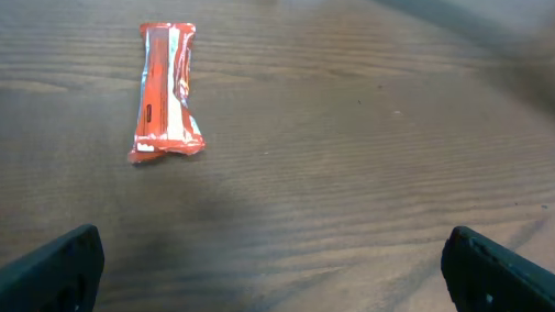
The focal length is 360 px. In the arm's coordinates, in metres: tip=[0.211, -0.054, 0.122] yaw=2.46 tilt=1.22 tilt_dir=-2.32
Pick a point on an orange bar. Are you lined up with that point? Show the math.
Orange bar: pixel (168, 88)
Going straight down, the gripper lands: below the image
Error right in the image ≈ -0.059 m
Error up in the image ≈ 0.162 m
Image right, in the arm's axes = (cos(yaw), sin(yaw)) = (cos(2.46), sin(2.46)) = (-0.777, 0.630)
Image up, in the arm's axes = (-sin(yaw), cos(yaw)) = (-0.630, -0.777)
Move = error right × image right + error up × image up = -0.059 × (-0.777, 0.630) + 0.162 × (-0.630, -0.777) = (-0.056, -0.163) m
New position = tip + move = (0.211, -0.054) + (-0.056, -0.163) = (0.155, -0.217) m
Length of the move = √((-0.056)² + (-0.163)²) = 0.172 m
Lined up (within 0.02 m)? 0.172 ≥ 0.02, so no
